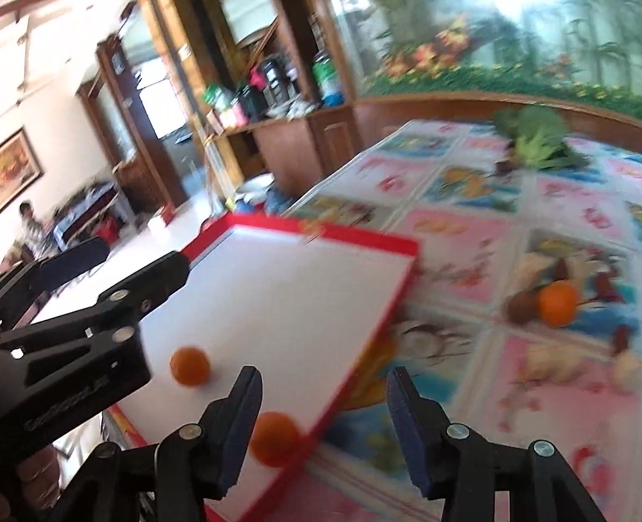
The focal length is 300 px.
- Depth estimate for the surface at [307, 454], please. Use centimeters.
= 14.3
- please estimate depth for the surface at [161, 168]
Use centimeters.
= 298.4
- Distance of the surface at [288, 440] relative to the surface at [307, 454] in centimeters?
= 2.0
- delta depth the surface at [576, 321] vs the surface at [335, 492] in centimeters?
= 3.3
- Tell me the distance from the viewpoint to the surface at [253, 388]. Use centimeters.
= 10.2
- For the surface at [548, 267] and the surface at [288, 440], whose distance to the camera is larger?
= surface at [548, 267]
